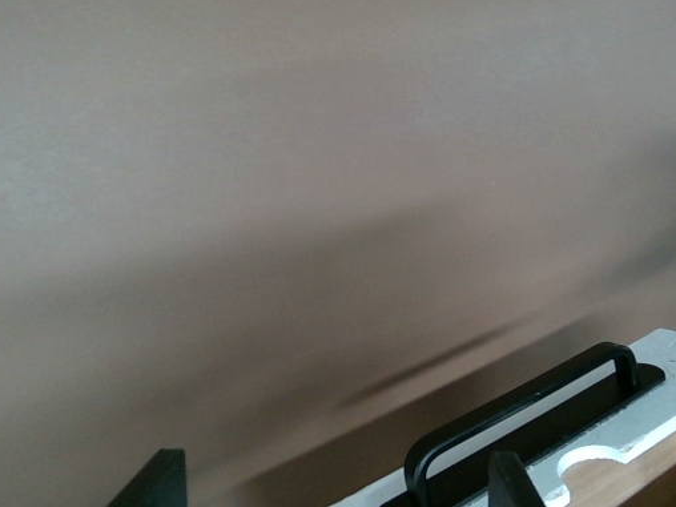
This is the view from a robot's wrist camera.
spatial distance the spot at pixel (161, 143) to the spot at pixel (216, 418) (cm): 19
the spot at pixel (159, 445) ↔ the spot at pixel (551, 31) distance (cm): 47
camera range to the spot at pixel (330, 47) (cm): 38
camera depth of the spot at pixel (113, 276) (cm): 34
line length the spot at pixel (330, 47) to the spot at pixel (113, 276) (cm): 22
camera range to the spot at pixel (159, 236) (cm): 35
range to the spot at pixel (159, 445) (cm): 36
the spot at pixel (216, 418) camera depth (cm): 37
